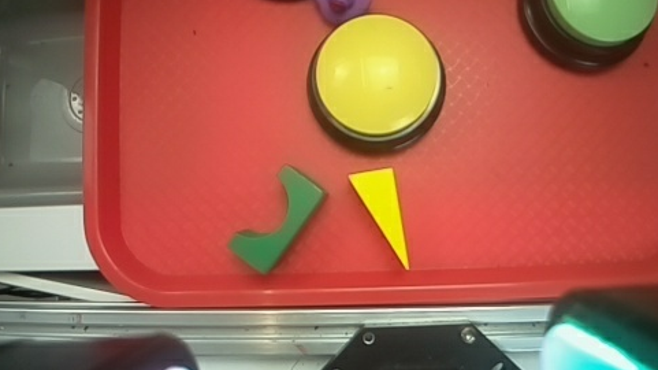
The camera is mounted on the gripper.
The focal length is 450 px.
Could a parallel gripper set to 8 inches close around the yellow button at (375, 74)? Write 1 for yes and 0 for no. 1
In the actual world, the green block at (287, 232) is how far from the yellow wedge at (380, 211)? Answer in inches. 2.2 inches
